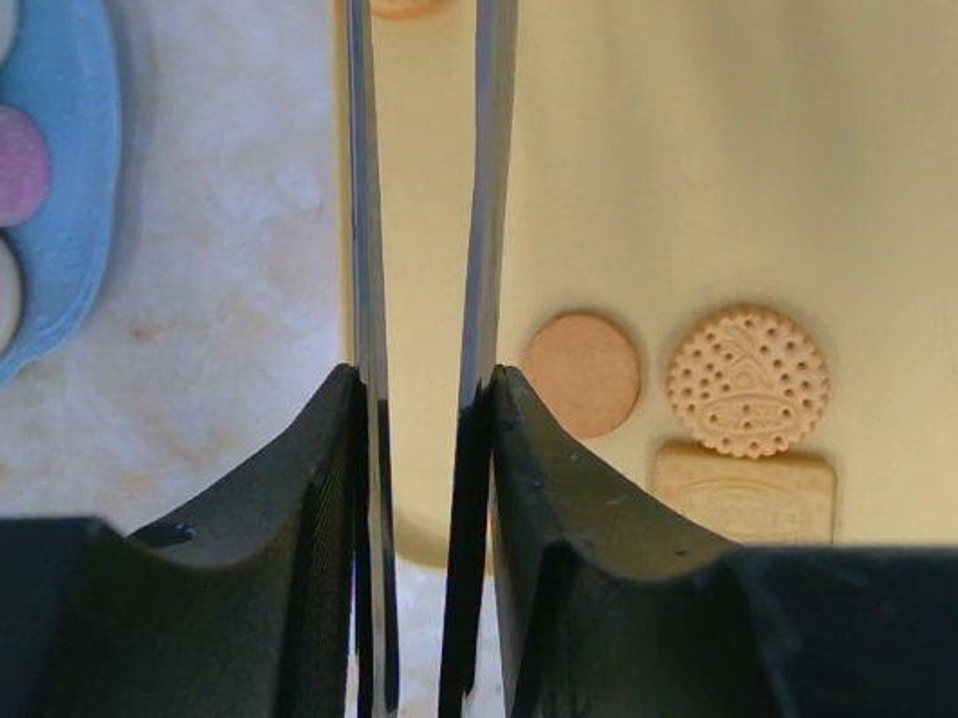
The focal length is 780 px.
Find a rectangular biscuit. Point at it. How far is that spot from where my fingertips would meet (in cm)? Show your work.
Where the fingertips would meet: at (427, 386), depth ~ 14.9 cm
Rectangular biscuit: at (746, 491), depth ~ 25.3 cm
Forward = object depth - fingertip depth = 25.3 - 14.9 = 10.4 cm
Right of the fingertips ~ 10.4 cm
Down from the fingertips ~ 4.8 cm
Total distance = sqrt(forward**2 + right**2 + down**2) = sqrt(10.4**2 + 10.4**2 + 4.8**2) = 15.5 cm
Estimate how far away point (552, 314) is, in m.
0.278
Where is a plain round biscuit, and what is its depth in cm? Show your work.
Location: (581, 374)
Opposite edges: (549, 319), (626, 419)
Size in pixels = sqrt((626 - 549)**2 + (419 - 319)**2) = 126 px
True size ~ 4.3 cm
Distance = focal length * true size / size in pixels = 780 * 4.3 / 126 = 26.6 cm
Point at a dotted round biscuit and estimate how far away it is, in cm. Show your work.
Location: (749, 381)
Opposite edges: (699, 324), (798, 443)
Size in pixels = sqrt((798 - 699)**2 + (443 - 324)**2) = 155 px
True size ~ 4.8 cm
Distance = focal length * true size / size in pixels = 780 * 4.8 / 155 = 24.2 cm
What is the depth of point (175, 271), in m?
0.336
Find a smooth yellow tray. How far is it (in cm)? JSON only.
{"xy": [877, 123], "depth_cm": 23.6}
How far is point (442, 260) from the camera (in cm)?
29.0
